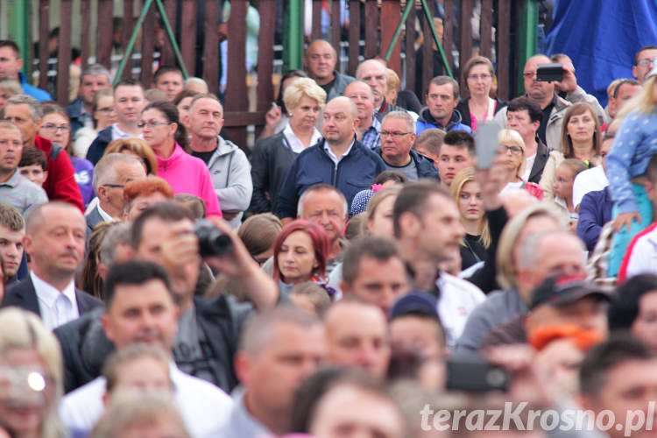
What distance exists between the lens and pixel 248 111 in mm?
21641

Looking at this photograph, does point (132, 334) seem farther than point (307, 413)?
Yes

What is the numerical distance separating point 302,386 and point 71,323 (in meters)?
3.10

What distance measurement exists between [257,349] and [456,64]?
1642cm

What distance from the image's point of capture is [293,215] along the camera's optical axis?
1773 centimetres

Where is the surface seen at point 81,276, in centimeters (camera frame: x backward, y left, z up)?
(-1316, 137, -32)

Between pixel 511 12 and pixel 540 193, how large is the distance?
863cm

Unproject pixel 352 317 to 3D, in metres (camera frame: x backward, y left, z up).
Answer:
(-8.45, -0.09, -0.35)

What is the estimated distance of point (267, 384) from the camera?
799 centimetres

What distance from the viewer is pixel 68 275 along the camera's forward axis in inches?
459

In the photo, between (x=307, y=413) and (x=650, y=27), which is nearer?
(x=307, y=413)

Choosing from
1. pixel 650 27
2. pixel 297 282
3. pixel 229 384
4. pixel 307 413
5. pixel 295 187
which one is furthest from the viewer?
pixel 650 27

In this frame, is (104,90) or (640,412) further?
(104,90)

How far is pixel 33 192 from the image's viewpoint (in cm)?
1534

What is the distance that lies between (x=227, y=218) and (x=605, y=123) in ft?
14.4

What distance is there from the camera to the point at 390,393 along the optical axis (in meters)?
6.90

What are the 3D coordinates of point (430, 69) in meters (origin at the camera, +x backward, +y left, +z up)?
(-23.66, -1.01, 1.48)

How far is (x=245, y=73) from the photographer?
21922mm

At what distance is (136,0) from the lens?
21969 millimetres

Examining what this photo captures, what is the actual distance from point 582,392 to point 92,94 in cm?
1262

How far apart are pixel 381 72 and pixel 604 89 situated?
3637mm

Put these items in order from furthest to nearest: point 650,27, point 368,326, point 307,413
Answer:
point 650,27
point 368,326
point 307,413

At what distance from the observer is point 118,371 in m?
8.24
